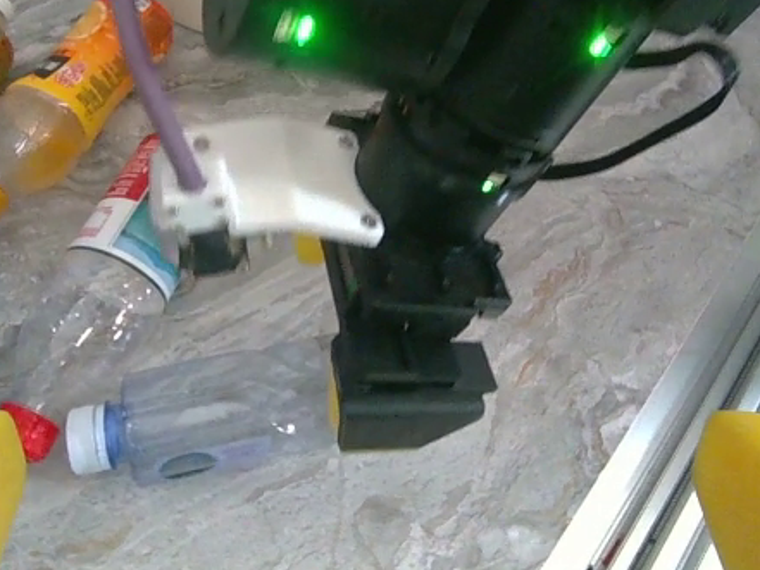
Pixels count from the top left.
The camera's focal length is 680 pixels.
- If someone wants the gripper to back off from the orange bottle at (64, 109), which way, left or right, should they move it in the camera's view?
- Right.
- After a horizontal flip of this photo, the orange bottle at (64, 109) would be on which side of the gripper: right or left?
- Right.
